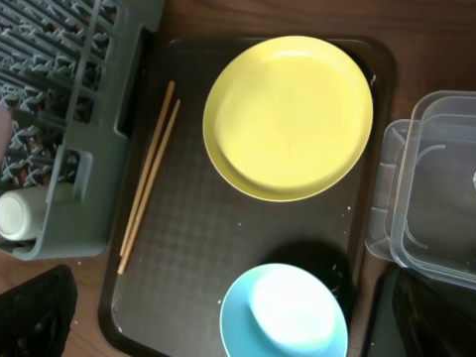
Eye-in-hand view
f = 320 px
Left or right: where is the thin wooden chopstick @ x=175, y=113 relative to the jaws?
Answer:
Easy: left.
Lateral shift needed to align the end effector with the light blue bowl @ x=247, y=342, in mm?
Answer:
My estimate is 17 millimeters to the right.
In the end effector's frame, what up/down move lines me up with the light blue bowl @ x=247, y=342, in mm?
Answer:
You'd move 229 millimeters down.
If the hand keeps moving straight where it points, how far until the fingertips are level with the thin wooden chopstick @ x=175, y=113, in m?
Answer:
0.344 meters from the fingertips.
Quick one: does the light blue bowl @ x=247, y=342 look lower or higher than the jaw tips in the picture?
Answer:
In the picture, the light blue bowl @ x=247, y=342 appears lower than the jaw tips.
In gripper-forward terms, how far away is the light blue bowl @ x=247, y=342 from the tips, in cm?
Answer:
16.4 centimeters in the pointing direction.
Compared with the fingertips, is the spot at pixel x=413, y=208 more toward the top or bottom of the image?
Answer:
The spot at pixel x=413, y=208 is nearer the top of the image than the fingertips.
